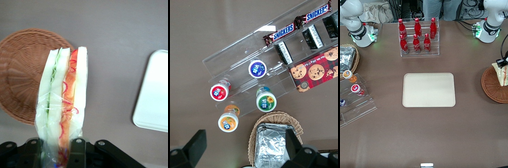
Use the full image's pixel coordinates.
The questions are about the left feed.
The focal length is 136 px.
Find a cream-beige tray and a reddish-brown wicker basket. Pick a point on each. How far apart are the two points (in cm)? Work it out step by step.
Cream-beige tray: pixel (165, 97), depth ~ 45.3 cm
Reddish-brown wicker basket: pixel (13, 80), depth ~ 44.6 cm
Difference in the image plane ~ 50.9 cm
Depth difference = 45.3 - 44.6 = 0.7 cm
Straight-line distance = sqrt(difference in the image plane**2 + depth difference**2) = sqrt(50.9**2 + 0.7**2) = 50.9 cm
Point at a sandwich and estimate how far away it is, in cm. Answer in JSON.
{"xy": [63, 101], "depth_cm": 13.2}
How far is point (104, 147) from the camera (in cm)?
10.5
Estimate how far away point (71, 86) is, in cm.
14.1
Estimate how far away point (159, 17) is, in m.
0.40
